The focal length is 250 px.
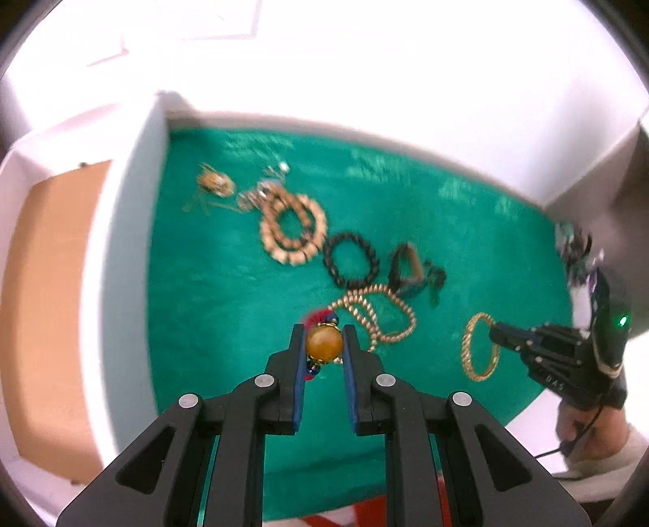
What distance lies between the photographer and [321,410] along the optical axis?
0.226m

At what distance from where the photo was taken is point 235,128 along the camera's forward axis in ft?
1.000

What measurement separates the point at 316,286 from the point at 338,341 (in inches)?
6.76

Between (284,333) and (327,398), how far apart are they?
0.081 m

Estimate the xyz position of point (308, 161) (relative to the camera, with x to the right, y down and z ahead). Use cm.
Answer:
(-2.1, -15.5, 34.1)

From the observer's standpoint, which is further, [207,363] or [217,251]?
[217,251]

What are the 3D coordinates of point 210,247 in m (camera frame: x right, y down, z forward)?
(-0.124, -0.024, 0.257)

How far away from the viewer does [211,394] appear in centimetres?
20.0

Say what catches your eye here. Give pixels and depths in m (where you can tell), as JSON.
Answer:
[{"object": "green cloth", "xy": [227, 308], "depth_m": 0.239}, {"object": "red bead bracelet", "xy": [323, 343]}]

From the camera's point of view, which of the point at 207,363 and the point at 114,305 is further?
the point at 207,363

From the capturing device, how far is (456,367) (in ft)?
0.967

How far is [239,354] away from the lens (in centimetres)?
22.5

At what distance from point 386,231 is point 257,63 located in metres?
0.290

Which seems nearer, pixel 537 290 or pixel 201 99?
pixel 201 99

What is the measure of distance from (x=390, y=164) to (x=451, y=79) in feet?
0.602

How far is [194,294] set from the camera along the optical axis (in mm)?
233

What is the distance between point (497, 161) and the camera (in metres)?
0.422

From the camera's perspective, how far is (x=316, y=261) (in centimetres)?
29.1
